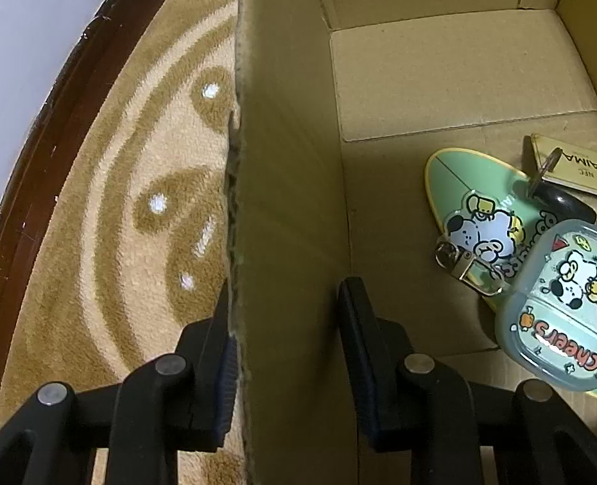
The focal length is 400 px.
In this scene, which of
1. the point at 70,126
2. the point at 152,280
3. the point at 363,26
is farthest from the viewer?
the point at 70,126

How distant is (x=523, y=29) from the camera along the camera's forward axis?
0.160 m

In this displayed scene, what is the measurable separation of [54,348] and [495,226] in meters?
0.262

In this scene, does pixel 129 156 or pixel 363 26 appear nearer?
pixel 363 26

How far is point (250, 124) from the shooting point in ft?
0.247

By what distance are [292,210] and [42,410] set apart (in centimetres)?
7.3

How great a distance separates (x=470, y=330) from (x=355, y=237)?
62 mm

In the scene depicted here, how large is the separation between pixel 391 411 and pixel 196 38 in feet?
0.851

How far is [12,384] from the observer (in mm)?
226

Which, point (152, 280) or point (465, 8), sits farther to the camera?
point (152, 280)

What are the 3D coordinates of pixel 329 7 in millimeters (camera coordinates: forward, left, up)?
(169, -16, 114)

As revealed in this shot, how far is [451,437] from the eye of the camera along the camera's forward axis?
0.060 meters

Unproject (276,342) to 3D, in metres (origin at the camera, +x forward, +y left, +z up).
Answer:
(0.078, 0.004, -0.020)

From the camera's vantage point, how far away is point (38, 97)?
2.594ft

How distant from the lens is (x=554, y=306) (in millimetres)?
112

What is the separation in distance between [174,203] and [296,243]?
0.138m

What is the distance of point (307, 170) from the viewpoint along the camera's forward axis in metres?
0.113

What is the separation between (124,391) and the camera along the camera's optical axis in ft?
0.224

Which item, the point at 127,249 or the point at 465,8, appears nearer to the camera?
the point at 465,8

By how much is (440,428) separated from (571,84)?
6.95 inches

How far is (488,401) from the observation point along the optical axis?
0.237ft

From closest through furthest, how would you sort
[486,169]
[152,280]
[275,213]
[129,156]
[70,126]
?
[275,213] → [486,169] → [152,280] → [129,156] → [70,126]

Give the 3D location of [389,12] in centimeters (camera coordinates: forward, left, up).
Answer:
(17.3, -4.8, 11.5)
